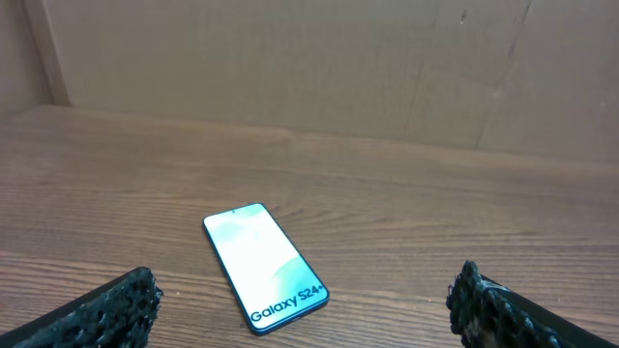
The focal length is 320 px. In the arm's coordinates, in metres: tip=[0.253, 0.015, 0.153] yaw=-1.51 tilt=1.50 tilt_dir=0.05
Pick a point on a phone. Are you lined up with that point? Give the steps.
Phone: pixel (278, 286)
Going straight down, the gripper lands: below the image
Offset right in the image ~ -0.013 m
Offset up in the image ~ 0.129 m
Image right, in the arm's axes = (cos(yaw), sin(yaw)) = (cos(-1.51), sin(-1.51)) = (0.061, -0.998)
Image up, in the arm's axes = (-sin(yaw), cos(yaw)) = (0.998, 0.061)
Move = offset right * image right + offset up * image up = -0.013 * (0.061, -0.998) + 0.129 * (0.998, 0.061) = (0.128, 0.021) m
Target = tip + move = (0.253, 0.015) + (0.128, 0.021) = (0.381, 0.036) m
Distance to move = sqrt(0.128**2 + 0.021**2) = 0.130 m
Lined up (within 0.02 m)? 0.130 >= 0.02, so no
